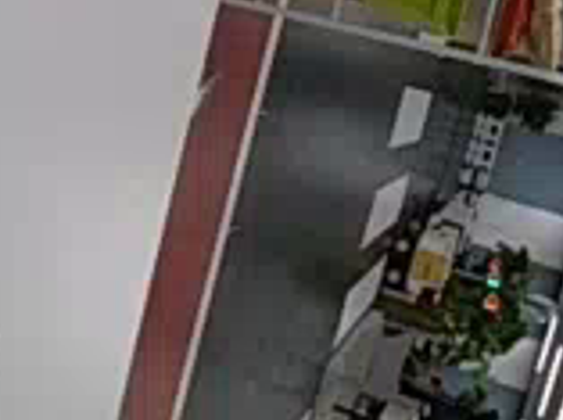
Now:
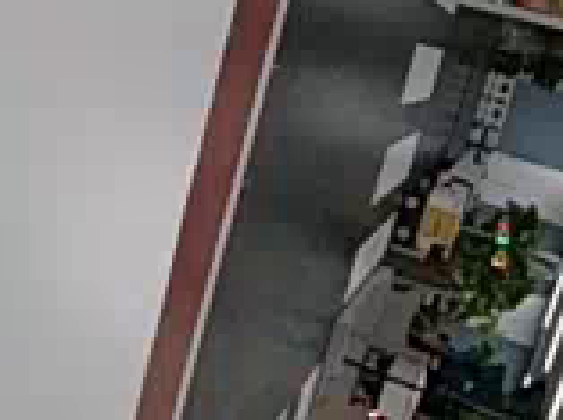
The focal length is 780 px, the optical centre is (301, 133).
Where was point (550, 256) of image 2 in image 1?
[542, 299]
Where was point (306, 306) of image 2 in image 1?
[295, 351]
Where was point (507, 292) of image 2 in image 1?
[499, 336]
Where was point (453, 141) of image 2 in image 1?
[443, 184]
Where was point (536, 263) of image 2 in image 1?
[528, 306]
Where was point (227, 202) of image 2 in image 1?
[214, 249]
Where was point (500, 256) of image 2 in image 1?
[491, 299]
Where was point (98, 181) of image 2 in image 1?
[53, 257]
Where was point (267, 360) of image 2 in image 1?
[255, 409]
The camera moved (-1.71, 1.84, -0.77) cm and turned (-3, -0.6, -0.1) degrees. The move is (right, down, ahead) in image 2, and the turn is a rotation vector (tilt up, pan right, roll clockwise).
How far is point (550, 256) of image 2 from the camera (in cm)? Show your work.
Match in image 1: (542, 299)
Lens distortion: small
Corrected for the turn = (542, 299) rotated by (3, 0.6, 0.1) degrees = (548, 258)
Disparity in x = 548 - 550 = -2 px, too small to triangulate
Depth by eye ≈ 996.8 cm
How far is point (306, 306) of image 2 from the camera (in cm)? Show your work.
Match in image 1: (295, 351)
Lens distortion: small
Corrected for the turn = (295, 351) rotated by (3, 0.6, 0.1) degrees = (303, 308)
Disparity in x = 303 - 306 = -3 px, too small to triangulate
Depth by eye ≈ 529.9 cm
